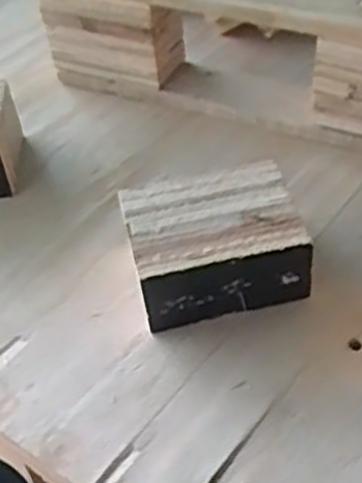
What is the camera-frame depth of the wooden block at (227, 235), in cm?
55.1
